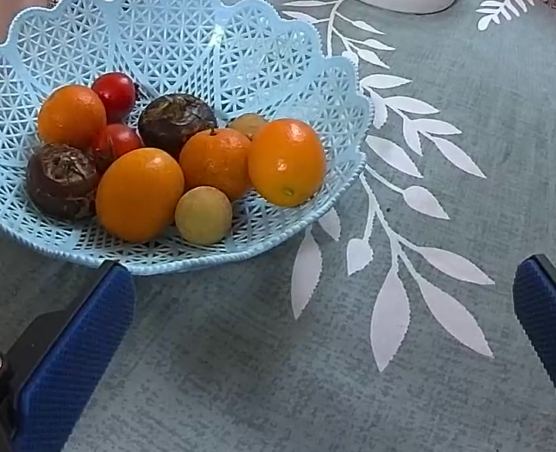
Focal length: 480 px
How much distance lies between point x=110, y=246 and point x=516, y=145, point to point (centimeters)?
26.1cm
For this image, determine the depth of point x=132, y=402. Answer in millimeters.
170mm
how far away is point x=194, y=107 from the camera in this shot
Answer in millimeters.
249mm
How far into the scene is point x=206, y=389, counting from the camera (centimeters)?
17.9cm
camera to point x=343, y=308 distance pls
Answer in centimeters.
20.9cm
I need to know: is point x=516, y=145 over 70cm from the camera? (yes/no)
no
